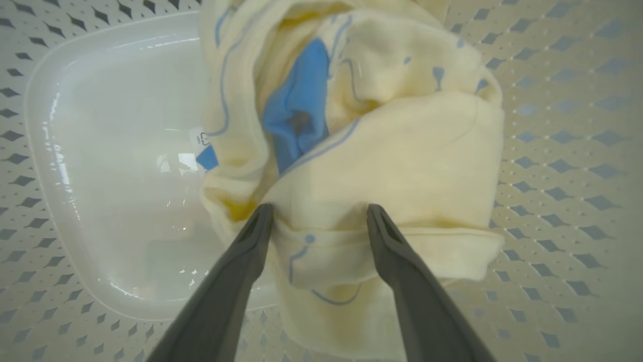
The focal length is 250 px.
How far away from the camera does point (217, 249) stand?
0.546ft

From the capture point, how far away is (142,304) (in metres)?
0.166

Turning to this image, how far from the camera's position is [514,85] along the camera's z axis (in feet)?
0.627

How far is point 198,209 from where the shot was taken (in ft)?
0.521

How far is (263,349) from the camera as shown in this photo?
0.149 metres

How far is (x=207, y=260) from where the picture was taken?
0.167 metres

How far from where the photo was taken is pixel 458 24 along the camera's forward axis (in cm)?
16.4

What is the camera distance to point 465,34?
168 millimetres
